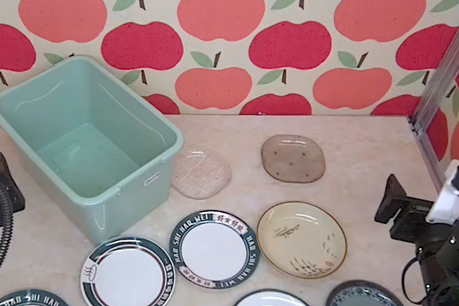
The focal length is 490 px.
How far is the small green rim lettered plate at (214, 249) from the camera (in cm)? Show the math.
Endpoints: (170, 249), (259, 249)
Actual span ~ 17.8 cm
Span in the image = 259 - 170 = 89 px
Distance from the camera = focal length * actual span / span in the image = 490 * 17.8 / 89 = 98.0 cm
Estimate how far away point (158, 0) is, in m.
1.038
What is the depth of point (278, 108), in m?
1.243
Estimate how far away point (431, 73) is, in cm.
117.4
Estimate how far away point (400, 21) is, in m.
1.070
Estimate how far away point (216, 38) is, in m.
1.103
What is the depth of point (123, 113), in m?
1.063
